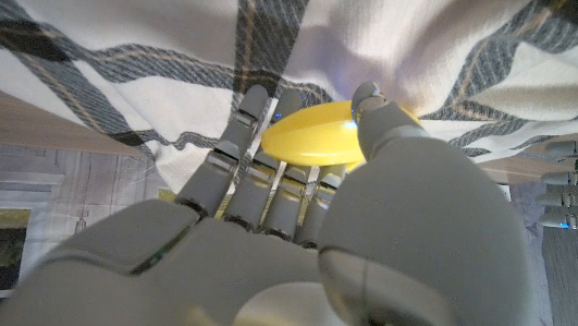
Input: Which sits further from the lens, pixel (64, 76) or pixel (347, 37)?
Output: pixel (64, 76)
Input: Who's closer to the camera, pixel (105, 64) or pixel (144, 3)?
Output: pixel (144, 3)
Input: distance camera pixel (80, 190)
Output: around 0.452 metres
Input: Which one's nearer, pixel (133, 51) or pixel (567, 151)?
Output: pixel (133, 51)
